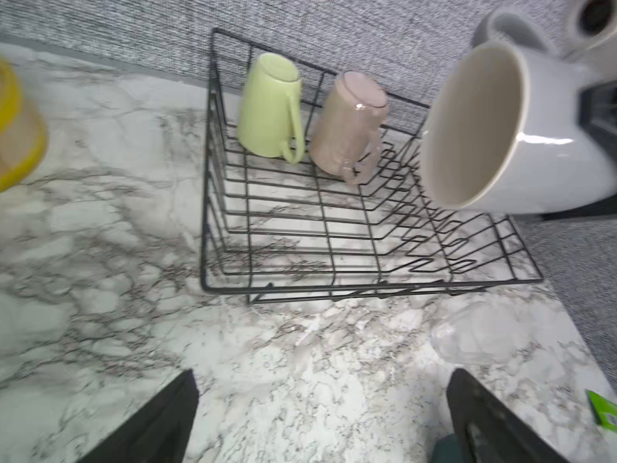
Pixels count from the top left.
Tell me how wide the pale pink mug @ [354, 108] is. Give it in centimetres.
8.9 centimetres
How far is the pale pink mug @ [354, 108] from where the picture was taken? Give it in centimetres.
33.7 centimetres
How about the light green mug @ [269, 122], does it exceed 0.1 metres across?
no
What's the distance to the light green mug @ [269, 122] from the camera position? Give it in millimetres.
341 millimetres
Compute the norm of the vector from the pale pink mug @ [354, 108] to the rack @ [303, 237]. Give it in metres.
0.174 metres
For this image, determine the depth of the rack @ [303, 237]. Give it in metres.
0.369 metres
